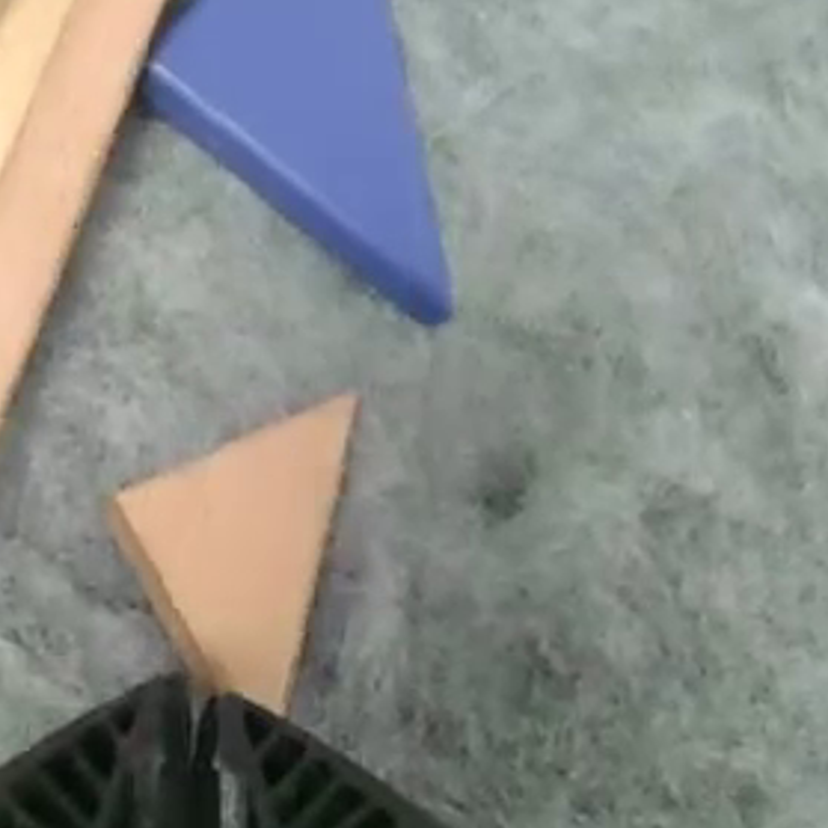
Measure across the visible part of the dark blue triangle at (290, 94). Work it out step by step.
Actual size ≈ 3.2 cm
Edges: (164, 120), (405, 71)
Apparent size = √((405 − 164)² + (120 − 71)²) = 246 px
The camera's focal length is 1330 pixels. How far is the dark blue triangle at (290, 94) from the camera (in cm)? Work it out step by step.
Depth = focal length × actual size / apparent size = 1330 × 3.2 / 246 = 17.3 cm
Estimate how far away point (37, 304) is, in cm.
15.2
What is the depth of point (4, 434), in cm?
15.5
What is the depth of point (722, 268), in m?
0.193
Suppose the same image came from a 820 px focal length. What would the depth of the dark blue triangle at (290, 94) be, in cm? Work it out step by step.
Depth = focal length × actual size / apparent size = 820 × 3.2 / 246 = 10.7 cm
